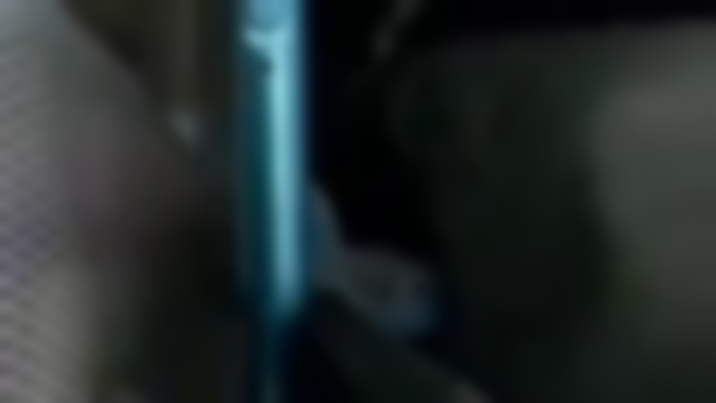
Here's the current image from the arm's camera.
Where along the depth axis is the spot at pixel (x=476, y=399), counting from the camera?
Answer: approx. 7.6 centimetres
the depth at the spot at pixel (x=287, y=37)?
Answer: approx. 9.2 centimetres
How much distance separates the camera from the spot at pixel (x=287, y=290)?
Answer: approx. 9.5 centimetres
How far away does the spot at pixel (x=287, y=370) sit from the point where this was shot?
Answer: approx. 9.5 centimetres
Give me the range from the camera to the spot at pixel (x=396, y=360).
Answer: approx. 8.3 centimetres
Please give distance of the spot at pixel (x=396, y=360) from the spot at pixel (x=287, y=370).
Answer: approx. 1.8 centimetres
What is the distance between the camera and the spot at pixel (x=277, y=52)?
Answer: approx. 9.2 centimetres
